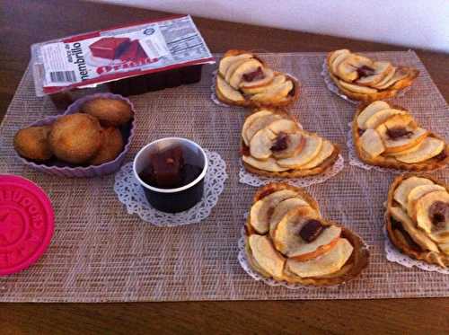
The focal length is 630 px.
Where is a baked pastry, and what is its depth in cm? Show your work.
Position in the image: (299, 240)
Edges: (250, 212), (359, 273)
Apparent span = √((359 − 250)² + (273 − 212)²) = 125 px
Real span ≈ 9.8 cm
Depth = focal length × real span / apparent span = 630 × 9.8 / 125 = 49.4 cm
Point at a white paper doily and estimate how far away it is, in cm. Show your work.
Position in the image: (171, 219)
Edges: (119, 200), (223, 189)
Apparent span = √((223 − 119)² + (200 − 189)²) = 105 px
Real span ≈ 9.1 cm
Depth = focal length × real span / apparent span = 630 × 9.1 / 105 = 54.6 cm
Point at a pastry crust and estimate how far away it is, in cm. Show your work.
Position in the image: (316, 281)
Edges: (253, 203), (358, 274)
Apparent span = √((358 − 253)² + (274 − 203)²) = 127 px
Real span ≈ 9.9 cm
Depth = focal length × real span / apparent span = 630 × 9.9 / 127 = 49.1 cm
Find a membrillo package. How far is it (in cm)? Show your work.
Position in the image: (121, 57)
Edges: (33, 69), (206, 46)
Apparent span = √((206 − 33)² + (69 − 46)²) = 175 px
Real span ≈ 17.8 cm
Depth = focal length × real span / apparent span = 630 × 17.8 / 175 = 64.1 cm
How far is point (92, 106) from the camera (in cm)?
58.7
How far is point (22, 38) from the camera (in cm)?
72.8
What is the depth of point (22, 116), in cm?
63.0
